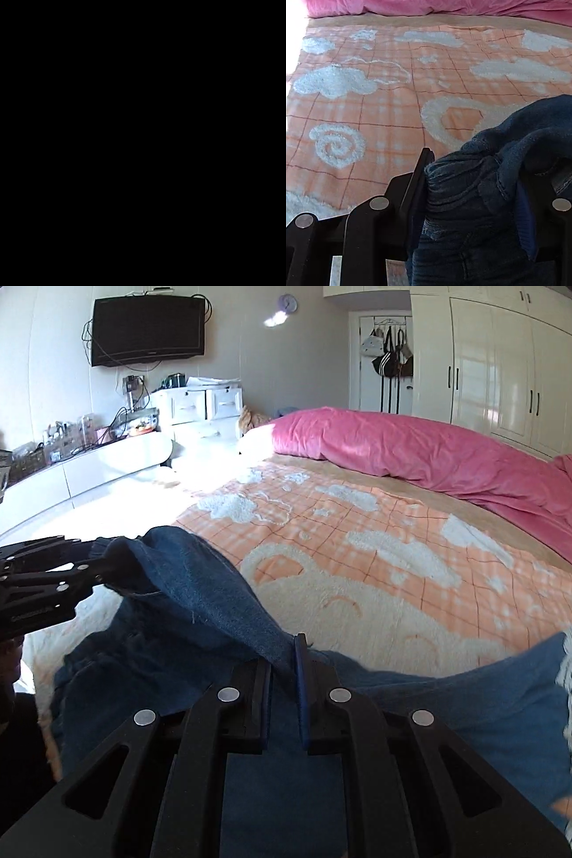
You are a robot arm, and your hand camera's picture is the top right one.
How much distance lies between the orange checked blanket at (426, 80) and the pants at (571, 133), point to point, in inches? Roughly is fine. approx. 11 inches
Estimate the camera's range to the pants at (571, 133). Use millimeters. approx. 113 millimeters
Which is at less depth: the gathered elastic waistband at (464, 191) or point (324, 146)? the gathered elastic waistband at (464, 191)
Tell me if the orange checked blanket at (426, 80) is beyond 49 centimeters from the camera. no
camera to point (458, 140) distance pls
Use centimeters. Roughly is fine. approx. 28 centimeters
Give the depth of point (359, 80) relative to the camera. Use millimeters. approx. 378 millimeters
